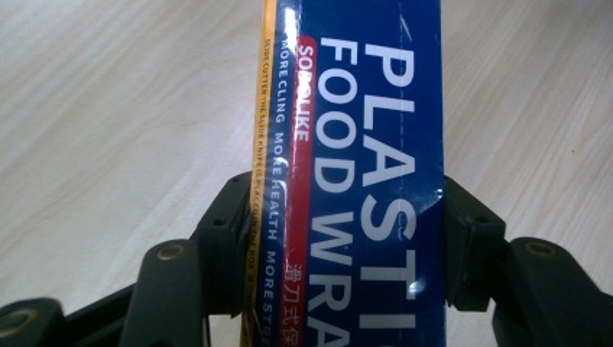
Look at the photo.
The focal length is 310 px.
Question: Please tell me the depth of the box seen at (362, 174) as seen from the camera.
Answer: Judging by eye, the box seen at (362, 174) is 79 mm from the camera.

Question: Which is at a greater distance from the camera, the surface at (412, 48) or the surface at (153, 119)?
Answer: Ranking the surface at (412, 48) and the surface at (153, 119) by depth, the farther comes out as the surface at (153, 119).

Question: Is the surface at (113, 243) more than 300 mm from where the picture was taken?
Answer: No

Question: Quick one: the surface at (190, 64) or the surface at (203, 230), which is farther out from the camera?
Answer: Of the surface at (203, 230) and the surface at (190, 64), the one farther from the camera is the surface at (190, 64).

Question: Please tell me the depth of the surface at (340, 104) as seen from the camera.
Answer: In this image, the depth of the surface at (340, 104) is roughly 80 mm.

